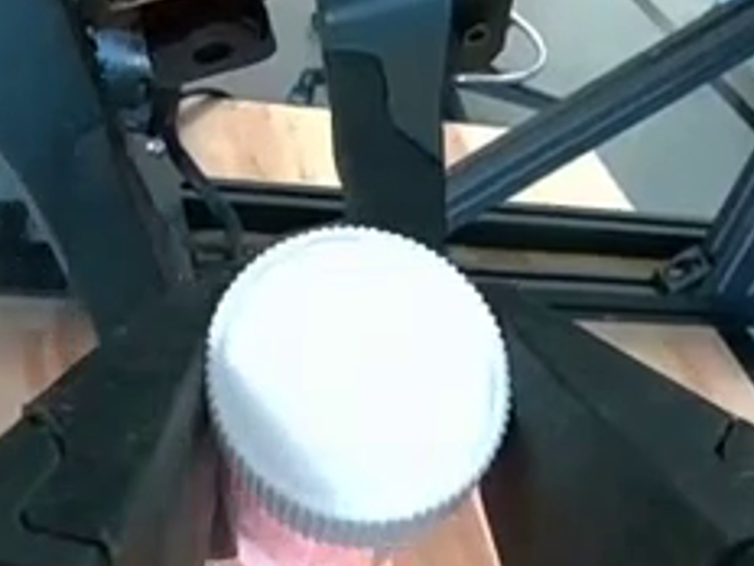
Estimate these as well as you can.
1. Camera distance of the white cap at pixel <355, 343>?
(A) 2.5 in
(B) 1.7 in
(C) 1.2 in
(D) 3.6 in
(D)
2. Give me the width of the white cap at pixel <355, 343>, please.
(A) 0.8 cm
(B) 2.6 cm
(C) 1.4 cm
(B)
